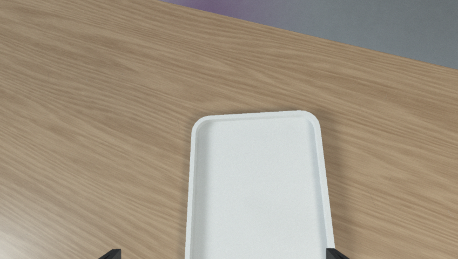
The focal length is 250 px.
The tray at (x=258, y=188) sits 15.4 centimeters from the gripper's fingertips.
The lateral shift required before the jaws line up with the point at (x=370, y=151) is 14.6 centimeters to the right.
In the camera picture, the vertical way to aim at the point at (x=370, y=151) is up.
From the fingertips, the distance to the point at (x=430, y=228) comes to 21.9 centimeters.
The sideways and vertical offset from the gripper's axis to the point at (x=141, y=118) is 10.1 centimeters to the left and 5.5 centimeters up.
